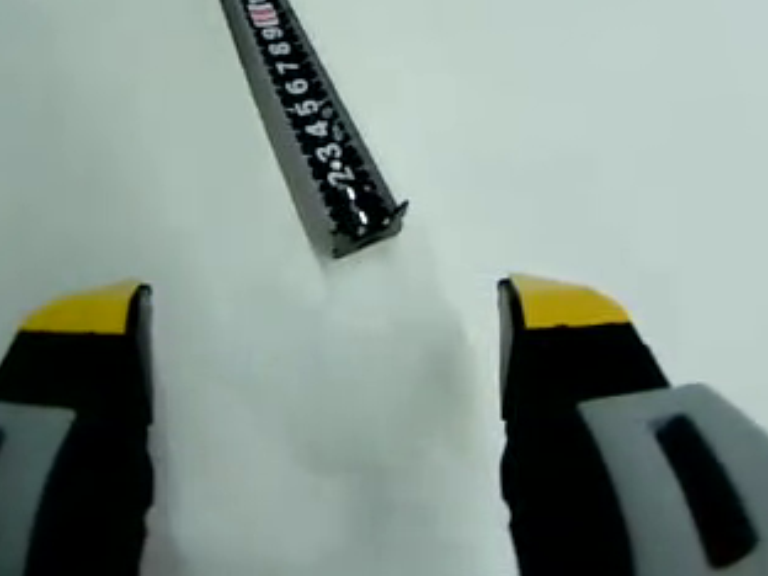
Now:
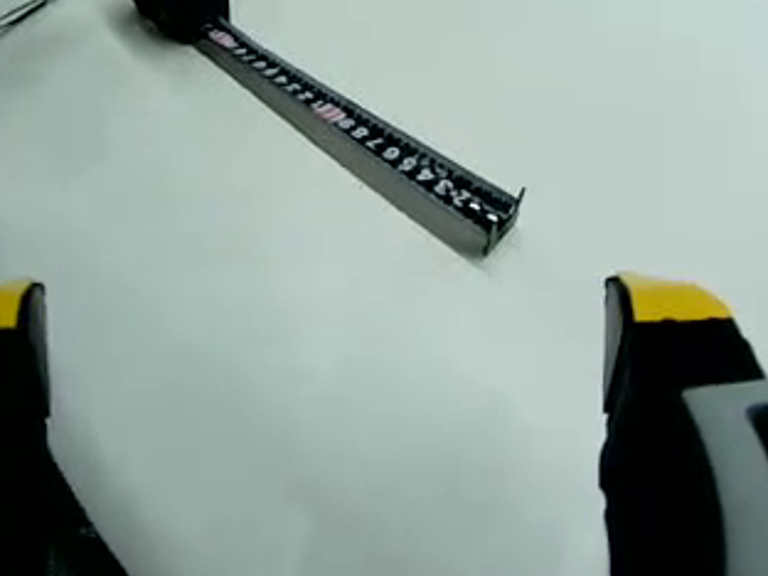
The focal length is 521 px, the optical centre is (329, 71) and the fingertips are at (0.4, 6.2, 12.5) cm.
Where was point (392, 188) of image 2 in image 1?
[279, 131]
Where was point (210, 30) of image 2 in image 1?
out of view
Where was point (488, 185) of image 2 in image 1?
[377, 175]
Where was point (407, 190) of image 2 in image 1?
[288, 142]
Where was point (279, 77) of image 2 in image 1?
out of view
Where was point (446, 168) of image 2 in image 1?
[345, 131]
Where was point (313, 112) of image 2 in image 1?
[247, 8]
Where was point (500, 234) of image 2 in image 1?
[364, 242]
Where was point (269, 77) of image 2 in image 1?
out of view
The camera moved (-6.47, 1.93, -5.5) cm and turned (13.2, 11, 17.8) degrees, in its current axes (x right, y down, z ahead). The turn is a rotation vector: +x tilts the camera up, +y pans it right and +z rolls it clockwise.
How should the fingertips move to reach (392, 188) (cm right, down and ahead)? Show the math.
Same point in image 1: (279, 131)
Lens distortion: small
Without the rotation = (279, 131) rotated by (-13.2, -11, -17.8) degrees = (213, 292)
Shift in x = 213 - 392 = -179 px
Pixels from centre = 213 - 329 = -116 px
Depth = (focal length * move right - pixels from centre * move ahead) / shift = (521 * (-6.47) - (-116) * (-5.5)) / (-179) = (-3370.87 - 638) / (-179) = -4008.87 / (-179) = 22.4 cm
Right of the camera ~ 2.8 cm
Down from the camera ~ 5.2 cm
Offset = (right, down, depth) - fingertips = (2.8, 5.2, 22.4) - (0.4, 6.2, 12.5) = (2.4, -1.0, 9.9) cm
Between the fingers? no
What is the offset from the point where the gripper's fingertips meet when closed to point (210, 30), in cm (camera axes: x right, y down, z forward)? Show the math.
Same point in image 1: out of view, so can't triangulate
Depth ~ 32.7 cm
Right of the camera = (x - centre x) * depth / focal length = (210 - 329) * 32.7 / 521 = -7.5 cm
Down from the camera = (y - centre y) * depth / focal length = (30 - 71) * 32.7 / 521 = -2.6 cm
Offset = (right, down, depth) - fingertips = (-7.5, -2.6, 32.7) - (0.4, 6.2, 12.5) = (-7.9, -8.8, 20.2) cm
Between the fingers? no
